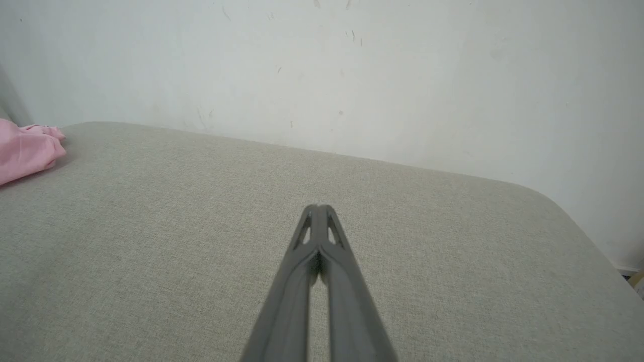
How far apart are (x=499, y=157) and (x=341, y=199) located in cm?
44.8

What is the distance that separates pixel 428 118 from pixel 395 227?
1.119ft

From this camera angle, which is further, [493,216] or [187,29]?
[187,29]

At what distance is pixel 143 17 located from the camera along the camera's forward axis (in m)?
0.565

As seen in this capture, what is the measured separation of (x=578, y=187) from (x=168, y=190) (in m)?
0.854

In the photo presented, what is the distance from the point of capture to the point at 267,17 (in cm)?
51.3

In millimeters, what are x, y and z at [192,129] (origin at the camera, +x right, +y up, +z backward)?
(-369, 142, -717)

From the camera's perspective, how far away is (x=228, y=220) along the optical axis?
30.4 centimetres

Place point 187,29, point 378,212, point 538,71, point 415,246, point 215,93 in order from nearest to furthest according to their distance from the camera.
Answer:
1. point 415,246
2. point 378,212
3. point 538,71
4. point 187,29
5. point 215,93

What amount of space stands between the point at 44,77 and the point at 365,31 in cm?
97.6

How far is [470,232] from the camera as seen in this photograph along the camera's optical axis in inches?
13.03

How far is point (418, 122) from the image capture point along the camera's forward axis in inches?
22.32

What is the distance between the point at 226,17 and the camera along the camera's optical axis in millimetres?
529

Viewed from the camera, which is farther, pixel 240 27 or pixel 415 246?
pixel 240 27

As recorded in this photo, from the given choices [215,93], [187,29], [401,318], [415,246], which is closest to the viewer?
[401,318]

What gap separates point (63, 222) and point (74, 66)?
2.207 ft

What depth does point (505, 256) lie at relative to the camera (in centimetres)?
30.0

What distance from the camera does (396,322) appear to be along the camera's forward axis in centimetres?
22.5

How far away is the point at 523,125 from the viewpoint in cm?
51.9

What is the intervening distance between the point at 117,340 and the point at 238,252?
0.122 metres

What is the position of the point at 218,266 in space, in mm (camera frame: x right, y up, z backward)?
(-104, -90, -255)

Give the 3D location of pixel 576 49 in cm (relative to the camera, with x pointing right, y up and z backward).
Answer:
(46.9, 23.7, -42.5)

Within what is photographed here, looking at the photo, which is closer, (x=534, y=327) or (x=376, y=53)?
(x=534, y=327)
